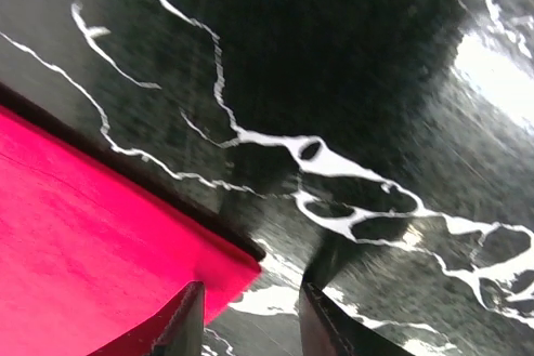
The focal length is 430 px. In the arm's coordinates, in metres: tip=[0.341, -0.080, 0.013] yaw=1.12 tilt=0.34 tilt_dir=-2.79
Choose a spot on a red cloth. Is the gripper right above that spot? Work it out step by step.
Red cloth: pixel (40, 254)
Where the gripper would land: (253, 286)
Offset right in the image ≈ -0.089 m
Offset up in the image ≈ -0.002 m
Image right, in the arm's axes = (cos(yaw), sin(yaw)) = (cos(1.12), sin(1.12)) = (0.436, 0.900)
Image up, in the arm's axes = (-sin(yaw), cos(yaw)) = (-0.900, 0.436)
Move = offset right × image right + offset up × image up = -0.089 × (0.436, 0.900) + (-0.002) × (-0.900, 0.436) = (-0.037, -0.081) m
New position = tip + move = (0.341, -0.080) + (-0.037, -0.081) = (0.304, -0.161) m
Length of the move = √((-0.037)² + (-0.081)²) = 0.089 m
Lined up (within 0.02 m)? 0.089 ≥ 0.02, so no
